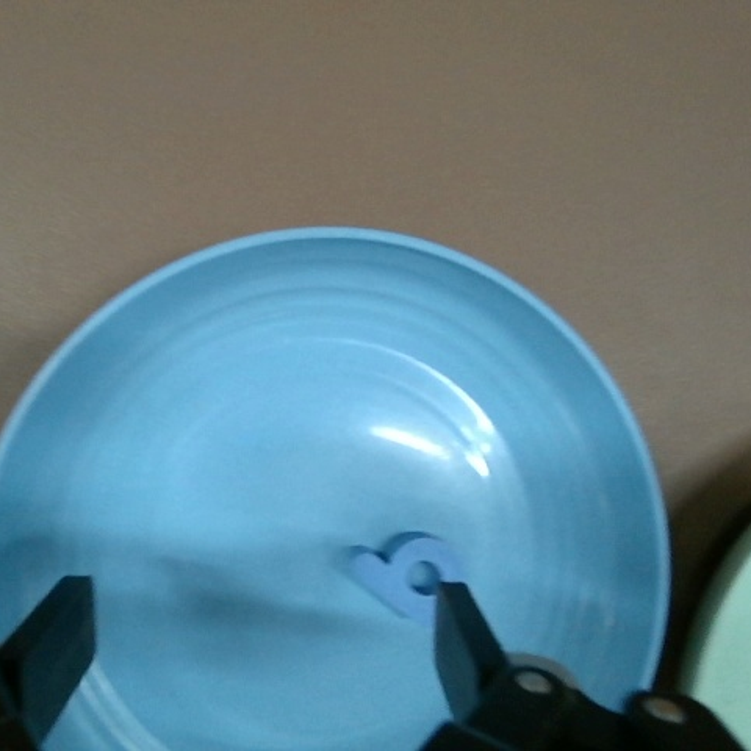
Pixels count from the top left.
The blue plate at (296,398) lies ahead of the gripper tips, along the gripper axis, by 3.0 cm.
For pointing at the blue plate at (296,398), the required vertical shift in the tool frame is up.
